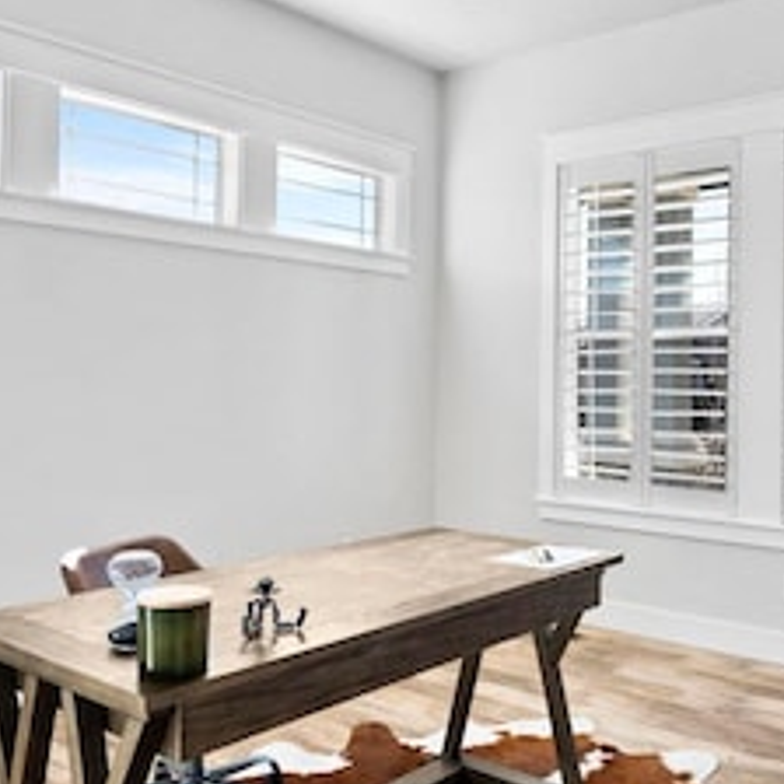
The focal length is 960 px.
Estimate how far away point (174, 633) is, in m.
1.579
